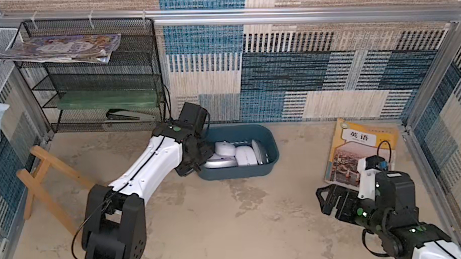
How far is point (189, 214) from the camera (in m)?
1.025
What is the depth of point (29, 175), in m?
0.812
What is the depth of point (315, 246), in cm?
96.4
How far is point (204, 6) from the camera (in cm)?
95.5
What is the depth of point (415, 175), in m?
1.108
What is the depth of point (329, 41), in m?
1.047
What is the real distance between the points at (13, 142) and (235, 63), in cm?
67.0
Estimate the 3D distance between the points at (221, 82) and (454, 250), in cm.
76.4
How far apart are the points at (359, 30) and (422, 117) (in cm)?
39.0
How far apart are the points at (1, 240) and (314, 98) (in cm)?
98.7
